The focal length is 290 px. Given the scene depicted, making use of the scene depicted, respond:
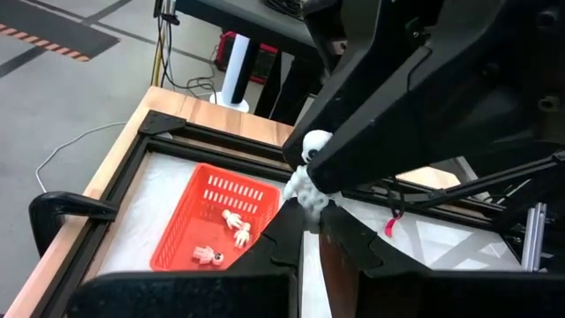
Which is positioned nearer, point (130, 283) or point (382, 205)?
point (130, 283)

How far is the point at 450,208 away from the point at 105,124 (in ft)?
5.353

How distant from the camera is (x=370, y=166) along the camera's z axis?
8.8 centimetres

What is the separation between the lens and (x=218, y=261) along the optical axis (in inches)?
12.79

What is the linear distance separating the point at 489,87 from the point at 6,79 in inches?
83.64

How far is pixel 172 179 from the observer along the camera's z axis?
40.1 cm

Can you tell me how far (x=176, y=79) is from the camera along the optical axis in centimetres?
204.7

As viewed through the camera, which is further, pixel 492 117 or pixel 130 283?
pixel 492 117

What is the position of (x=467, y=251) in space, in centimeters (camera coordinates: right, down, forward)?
(33.8, 16.7, 52.6)

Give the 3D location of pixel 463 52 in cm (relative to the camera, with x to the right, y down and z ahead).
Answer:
(4.8, -2.9, 7.6)

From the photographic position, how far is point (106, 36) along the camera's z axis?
2.152 metres

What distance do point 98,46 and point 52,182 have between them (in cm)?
129.7

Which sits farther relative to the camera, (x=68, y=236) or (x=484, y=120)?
(x=68, y=236)

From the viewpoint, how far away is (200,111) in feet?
1.778

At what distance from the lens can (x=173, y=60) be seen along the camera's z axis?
221.3 centimetres

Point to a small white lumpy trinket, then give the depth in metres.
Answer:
(305, 187), 0.099 metres

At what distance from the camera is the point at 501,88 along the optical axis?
89 millimetres

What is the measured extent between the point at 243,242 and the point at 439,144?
30.4cm

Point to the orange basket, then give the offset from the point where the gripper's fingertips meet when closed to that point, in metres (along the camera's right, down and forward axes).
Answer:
[212,224], offset (-0.104, 0.062, 0.257)
